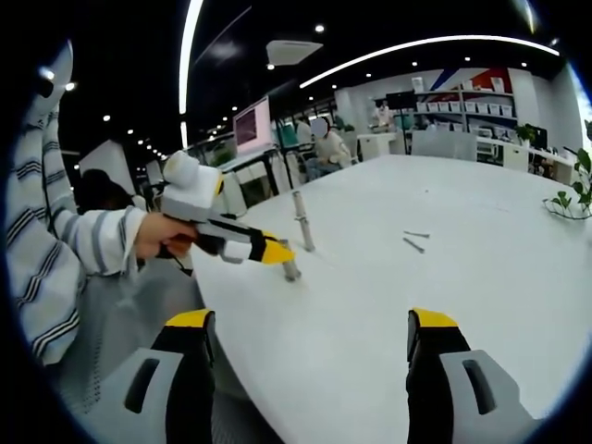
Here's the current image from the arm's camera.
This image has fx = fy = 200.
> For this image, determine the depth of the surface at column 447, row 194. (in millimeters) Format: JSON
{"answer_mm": 433}
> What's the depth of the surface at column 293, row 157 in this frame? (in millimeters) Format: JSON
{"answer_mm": 2279}
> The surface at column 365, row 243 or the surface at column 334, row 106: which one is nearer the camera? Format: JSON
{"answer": "surface at column 365, row 243"}
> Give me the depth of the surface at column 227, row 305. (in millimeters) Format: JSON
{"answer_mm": 266}
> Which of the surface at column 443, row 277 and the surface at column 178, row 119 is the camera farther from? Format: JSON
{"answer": "surface at column 178, row 119"}
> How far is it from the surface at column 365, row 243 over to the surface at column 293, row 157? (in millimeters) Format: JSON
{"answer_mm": 2141}
